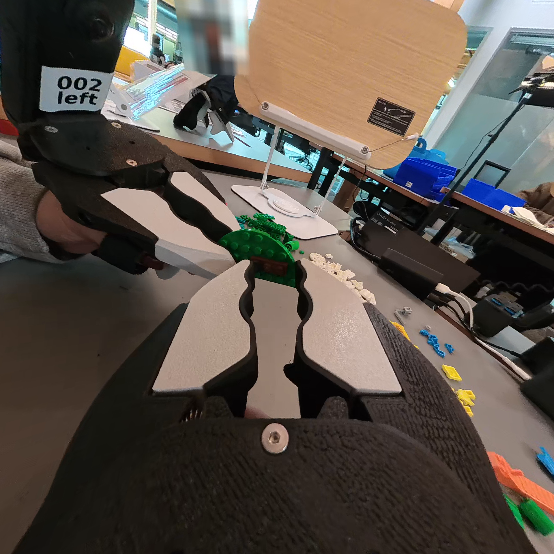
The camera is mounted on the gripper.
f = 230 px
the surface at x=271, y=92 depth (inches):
16.2
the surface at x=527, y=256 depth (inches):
47.3
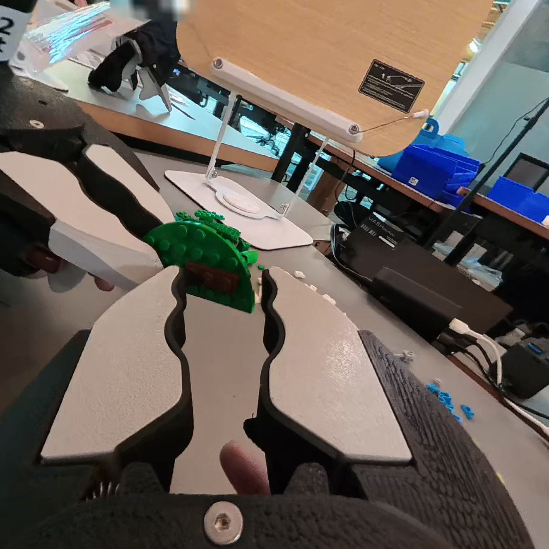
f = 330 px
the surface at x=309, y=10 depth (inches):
17.2
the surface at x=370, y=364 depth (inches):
3.4
